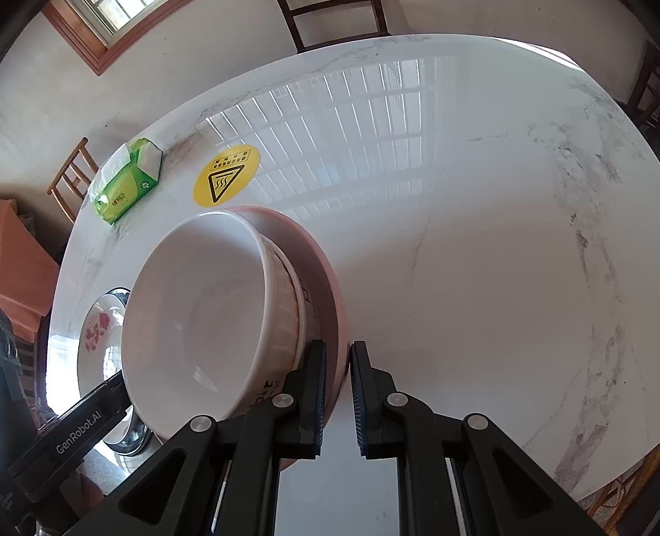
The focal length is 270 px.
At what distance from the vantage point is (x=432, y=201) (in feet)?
0.686

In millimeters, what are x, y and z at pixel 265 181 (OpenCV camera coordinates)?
(-69, -94, 270)

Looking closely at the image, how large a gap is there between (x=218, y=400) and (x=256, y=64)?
115.9 centimetres

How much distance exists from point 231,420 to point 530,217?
24.9 centimetres

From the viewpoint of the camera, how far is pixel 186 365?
137mm

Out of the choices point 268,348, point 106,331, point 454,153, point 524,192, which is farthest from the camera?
point 106,331

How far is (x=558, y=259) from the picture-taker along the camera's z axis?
160 mm

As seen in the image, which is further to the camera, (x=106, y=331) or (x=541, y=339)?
(x=106, y=331)

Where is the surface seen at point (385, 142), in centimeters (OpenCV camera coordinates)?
(5.6, -12.9, 24.7)

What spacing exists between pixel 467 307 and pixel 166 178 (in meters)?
0.431

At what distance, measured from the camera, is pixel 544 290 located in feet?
0.512

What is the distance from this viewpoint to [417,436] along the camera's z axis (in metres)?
0.058

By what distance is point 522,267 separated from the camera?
168 millimetres

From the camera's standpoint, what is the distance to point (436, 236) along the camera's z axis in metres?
0.197

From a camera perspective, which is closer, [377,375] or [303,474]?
[377,375]

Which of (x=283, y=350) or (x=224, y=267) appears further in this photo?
(x=224, y=267)

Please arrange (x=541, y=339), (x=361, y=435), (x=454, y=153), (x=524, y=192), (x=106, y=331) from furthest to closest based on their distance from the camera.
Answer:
(x=106, y=331)
(x=454, y=153)
(x=524, y=192)
(x=541, y=339)
(x=361, y=435)

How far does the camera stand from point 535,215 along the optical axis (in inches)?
7.00

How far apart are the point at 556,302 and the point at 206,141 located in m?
0.473

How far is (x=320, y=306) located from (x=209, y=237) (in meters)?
0.074

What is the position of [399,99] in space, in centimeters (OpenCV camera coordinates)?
(8.4, -20.7, 27.0)

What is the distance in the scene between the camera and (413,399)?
7.5cm

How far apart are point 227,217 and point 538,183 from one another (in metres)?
0.263
